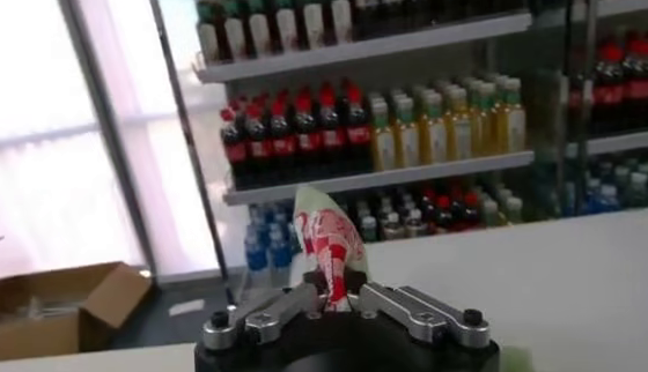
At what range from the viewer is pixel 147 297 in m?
1.92

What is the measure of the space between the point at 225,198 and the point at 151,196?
881 millimetres

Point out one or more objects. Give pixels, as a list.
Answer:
- printed cloth [330,237]

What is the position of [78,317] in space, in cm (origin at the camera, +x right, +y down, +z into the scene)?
(-100.3, 53.4, 150.8)

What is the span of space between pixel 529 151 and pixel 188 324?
151.3cm

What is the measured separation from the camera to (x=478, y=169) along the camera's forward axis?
1.09m

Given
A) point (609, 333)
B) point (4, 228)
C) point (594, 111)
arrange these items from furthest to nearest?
point (4, 228)
point (594, 111)
point (609, 333)

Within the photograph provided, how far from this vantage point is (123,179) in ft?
5.81

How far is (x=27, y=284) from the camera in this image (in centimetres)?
184.9

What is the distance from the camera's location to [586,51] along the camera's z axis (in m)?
0.88

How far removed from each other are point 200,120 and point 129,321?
40.36 inches

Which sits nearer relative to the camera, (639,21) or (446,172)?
(446,172)

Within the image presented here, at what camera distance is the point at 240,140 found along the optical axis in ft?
3.57

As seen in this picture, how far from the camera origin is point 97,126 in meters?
1.71

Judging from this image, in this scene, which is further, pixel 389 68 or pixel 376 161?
pixel 389 68

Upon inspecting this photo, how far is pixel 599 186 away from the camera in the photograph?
1.16m

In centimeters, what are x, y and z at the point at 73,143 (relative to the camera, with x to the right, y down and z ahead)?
(-118.4, -19.9, 174.6)

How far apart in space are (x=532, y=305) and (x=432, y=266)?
0.13 m
